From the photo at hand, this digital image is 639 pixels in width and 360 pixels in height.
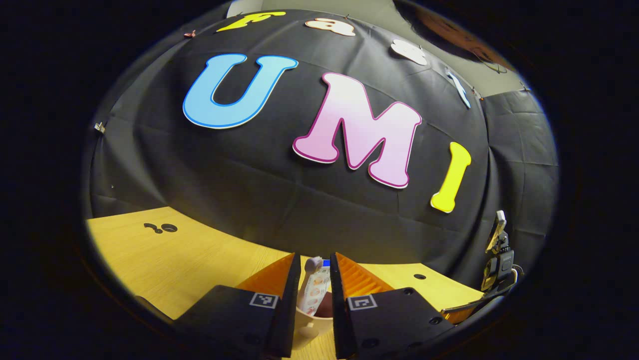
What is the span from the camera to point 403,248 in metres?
0.485

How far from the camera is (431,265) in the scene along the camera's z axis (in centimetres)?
54.1

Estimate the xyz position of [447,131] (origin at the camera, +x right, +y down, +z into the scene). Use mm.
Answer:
(487, -225, 428)

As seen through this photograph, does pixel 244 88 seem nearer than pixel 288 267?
No

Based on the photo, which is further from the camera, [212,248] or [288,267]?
[212,248]

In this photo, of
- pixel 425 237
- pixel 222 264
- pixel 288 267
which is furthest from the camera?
pixel 425 237

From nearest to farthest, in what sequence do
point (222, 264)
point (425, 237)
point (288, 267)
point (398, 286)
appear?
point (288, 267)
point (222, 264)
point (398, 286)
point (425, 237)

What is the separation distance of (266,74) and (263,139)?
0.718 feet

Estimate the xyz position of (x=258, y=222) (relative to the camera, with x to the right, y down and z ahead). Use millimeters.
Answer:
(-165, 121, 409)

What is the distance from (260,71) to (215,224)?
522mm

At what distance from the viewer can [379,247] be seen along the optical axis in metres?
0.461

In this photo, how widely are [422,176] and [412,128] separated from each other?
173 millimetres

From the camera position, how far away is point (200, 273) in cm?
19.7

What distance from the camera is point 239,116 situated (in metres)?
0.326

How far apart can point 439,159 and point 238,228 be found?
2.287ft

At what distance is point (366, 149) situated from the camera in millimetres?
387

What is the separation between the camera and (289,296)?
0.212ft

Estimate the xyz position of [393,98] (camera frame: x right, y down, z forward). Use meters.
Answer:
(0.228, -0.295, 0.385)

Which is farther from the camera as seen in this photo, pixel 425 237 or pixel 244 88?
pixel 425 237

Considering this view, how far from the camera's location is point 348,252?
17.84 inches

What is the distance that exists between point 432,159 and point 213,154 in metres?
0.660

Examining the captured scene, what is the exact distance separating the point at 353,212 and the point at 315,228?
11.5 centimetres

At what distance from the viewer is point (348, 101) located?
363mm
